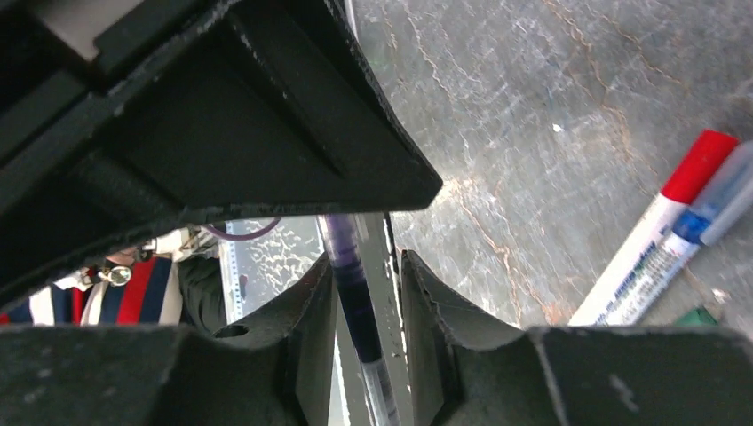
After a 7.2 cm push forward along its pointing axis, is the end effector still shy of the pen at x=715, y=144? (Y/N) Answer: N
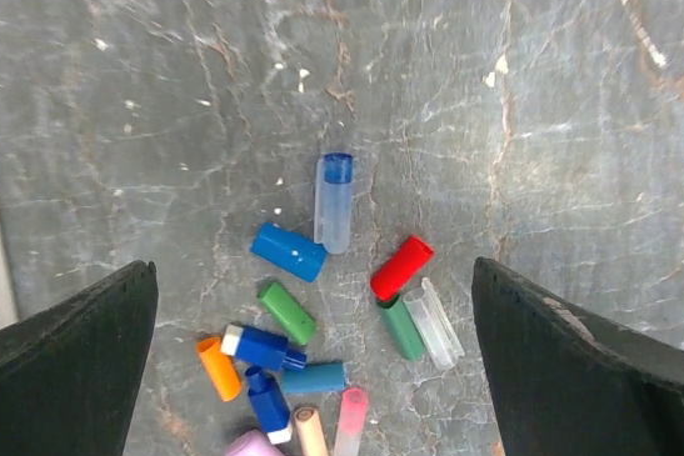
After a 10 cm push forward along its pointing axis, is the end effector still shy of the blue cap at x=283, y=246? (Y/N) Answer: N
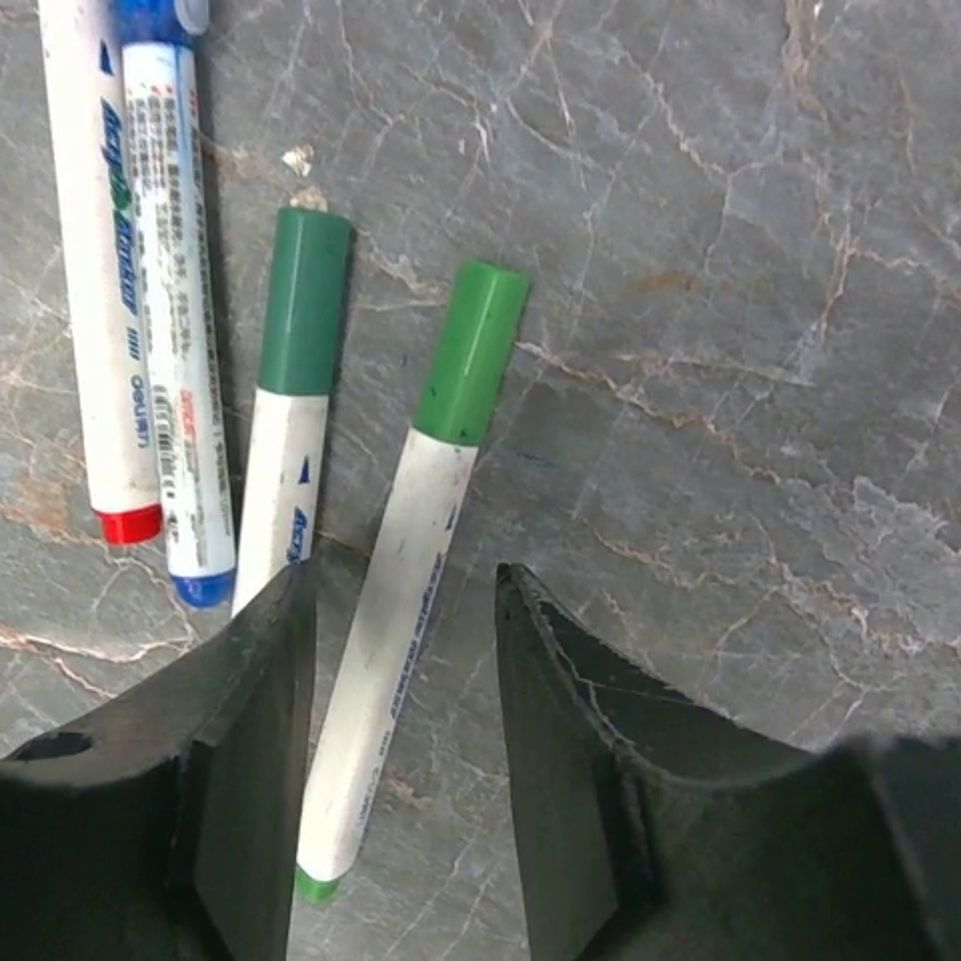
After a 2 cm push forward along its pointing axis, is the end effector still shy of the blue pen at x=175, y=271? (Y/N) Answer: Y
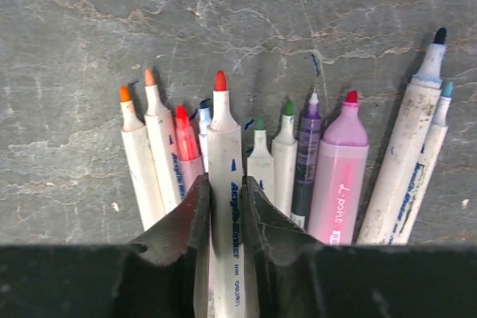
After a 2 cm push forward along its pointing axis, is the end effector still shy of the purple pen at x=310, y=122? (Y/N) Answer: Y
